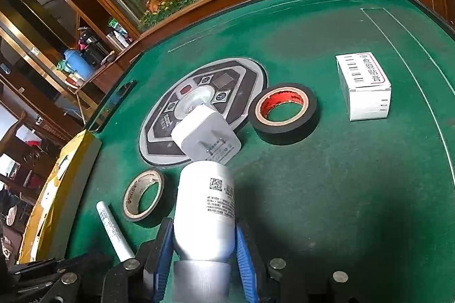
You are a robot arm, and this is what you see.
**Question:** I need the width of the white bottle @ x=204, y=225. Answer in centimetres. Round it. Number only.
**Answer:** 3

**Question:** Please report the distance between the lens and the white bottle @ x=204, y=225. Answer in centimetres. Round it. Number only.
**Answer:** 10

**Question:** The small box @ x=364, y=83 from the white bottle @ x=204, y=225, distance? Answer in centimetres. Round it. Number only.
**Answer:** 14

